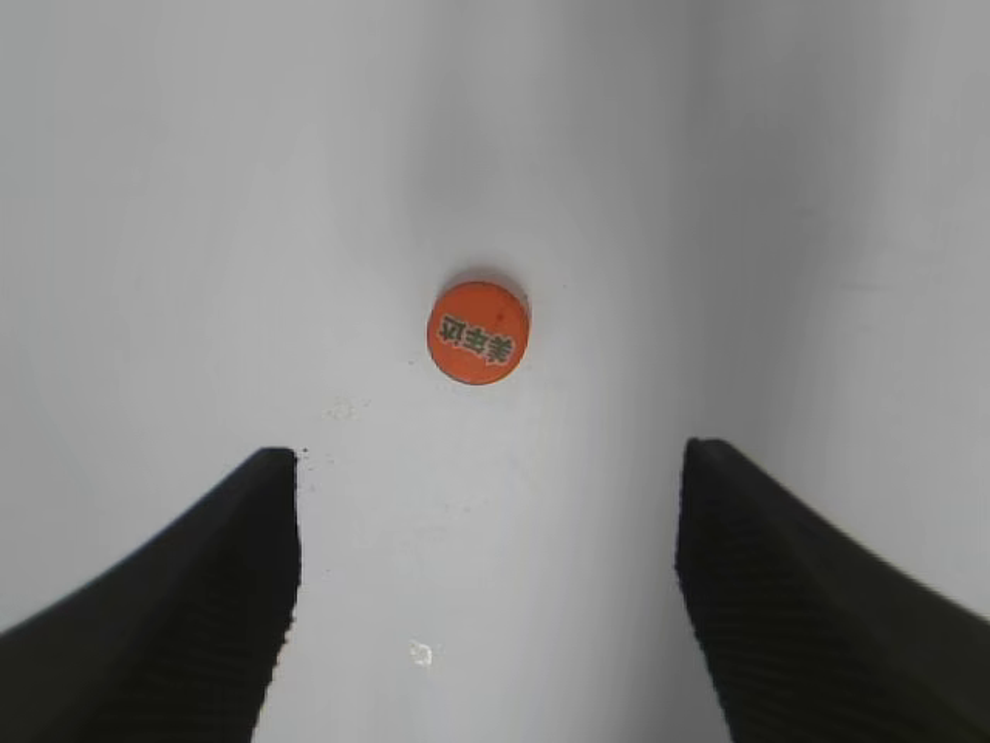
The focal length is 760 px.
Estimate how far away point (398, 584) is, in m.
0.244
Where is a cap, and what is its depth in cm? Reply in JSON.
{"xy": [481, 328], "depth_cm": 20.8}
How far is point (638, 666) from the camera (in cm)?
24.5
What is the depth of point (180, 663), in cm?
7.8
